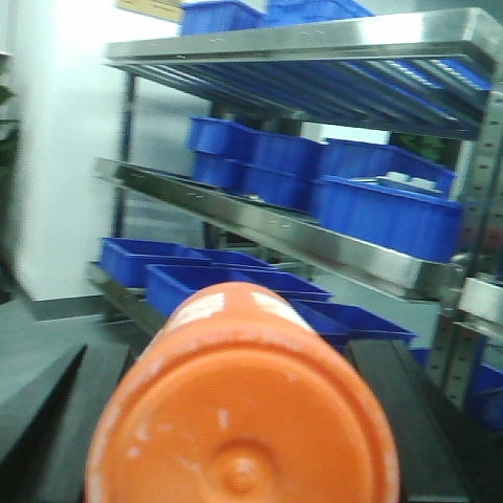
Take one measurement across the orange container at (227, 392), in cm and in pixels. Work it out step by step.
Physical span ≈ 4.0 cm
Opposite edges: (114, 392), (372, 392)
Span in the image = 372 - 114 = 258 px
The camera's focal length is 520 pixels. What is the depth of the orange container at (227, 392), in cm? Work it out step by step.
Depth = focal length · physical span / span in the image = 520 · 4.0 / 258 = 8.1 cm
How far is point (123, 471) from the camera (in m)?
0.075
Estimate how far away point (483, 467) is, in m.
0.076
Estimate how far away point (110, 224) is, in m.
2.713
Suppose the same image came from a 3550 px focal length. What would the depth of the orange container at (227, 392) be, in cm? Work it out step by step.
Depth = focal length · physical span / span in the image = 3550 · 4.0 / 258 = 55.0 cm
